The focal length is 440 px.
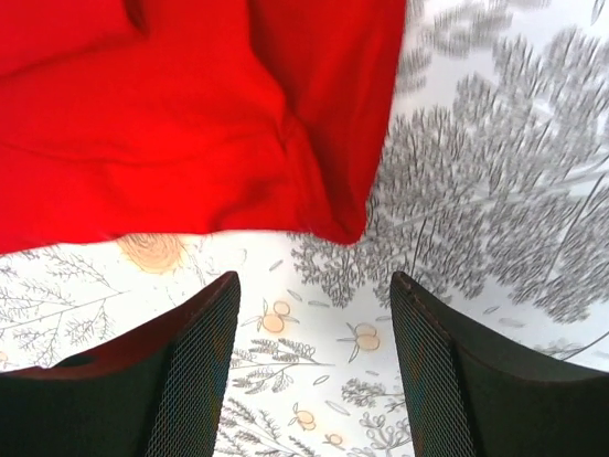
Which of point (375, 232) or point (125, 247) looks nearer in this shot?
point (375, 232)

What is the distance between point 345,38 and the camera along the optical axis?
147 millimetres

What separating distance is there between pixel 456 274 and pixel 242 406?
0.147 meters

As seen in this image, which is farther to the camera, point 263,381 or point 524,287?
point 263,381

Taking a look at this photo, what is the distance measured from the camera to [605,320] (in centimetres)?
16.1

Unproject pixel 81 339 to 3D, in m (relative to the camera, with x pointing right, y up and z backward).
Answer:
(-0.138, -0.069, -0.272)

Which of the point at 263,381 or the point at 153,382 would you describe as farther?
the point at 263,381

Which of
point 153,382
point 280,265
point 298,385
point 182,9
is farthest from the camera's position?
point 298,385

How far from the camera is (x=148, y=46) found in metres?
0.175

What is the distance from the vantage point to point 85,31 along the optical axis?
180mm

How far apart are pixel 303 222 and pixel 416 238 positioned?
47mm

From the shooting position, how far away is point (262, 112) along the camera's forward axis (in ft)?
0.555

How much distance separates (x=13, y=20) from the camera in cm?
18.8

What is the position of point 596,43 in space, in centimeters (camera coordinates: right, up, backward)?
(9.1, 5.7, -13.0)

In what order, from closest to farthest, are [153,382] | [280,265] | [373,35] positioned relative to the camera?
[153,382]
[373,35]
[280,265]

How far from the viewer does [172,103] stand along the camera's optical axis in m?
0.180

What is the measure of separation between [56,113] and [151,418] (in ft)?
0.587

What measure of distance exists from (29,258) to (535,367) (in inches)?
10.87

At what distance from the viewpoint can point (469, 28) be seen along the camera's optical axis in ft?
0.459

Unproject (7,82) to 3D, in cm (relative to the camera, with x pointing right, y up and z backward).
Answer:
(-14.0, 6.9, -20.6)

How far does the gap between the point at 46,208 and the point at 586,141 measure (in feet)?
0.805

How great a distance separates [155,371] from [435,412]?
0.058m

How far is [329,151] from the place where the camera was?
167 mm
